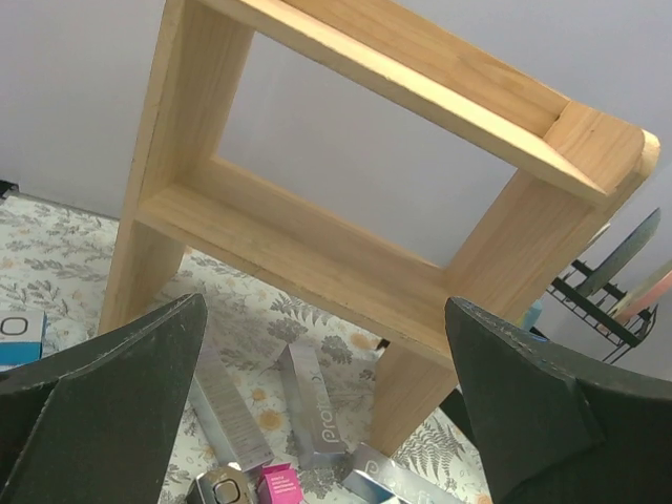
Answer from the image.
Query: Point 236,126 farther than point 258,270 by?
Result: approximately 25.6 centimetres
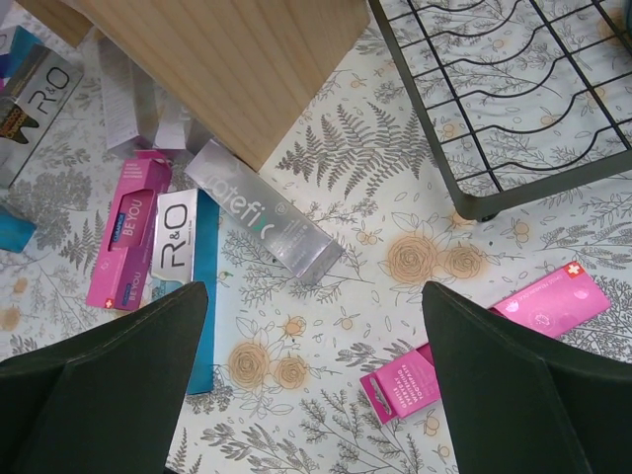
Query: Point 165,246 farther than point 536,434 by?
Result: approximately 28.8 centimetres
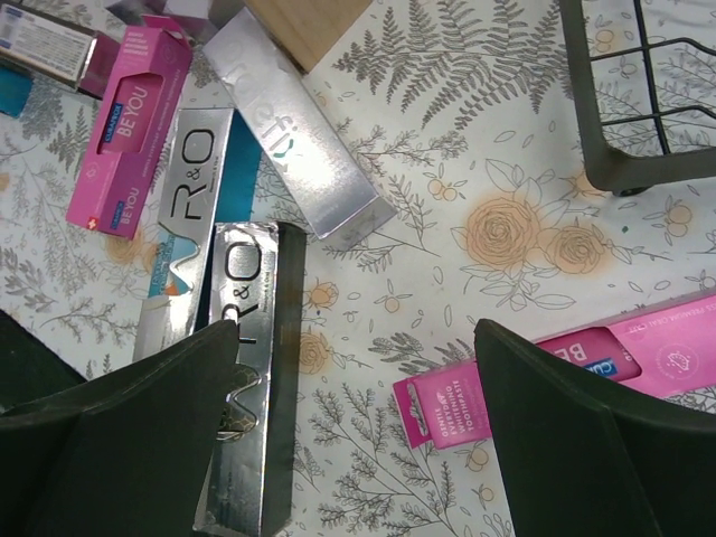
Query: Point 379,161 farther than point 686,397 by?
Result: approximately 7.0 centimetres
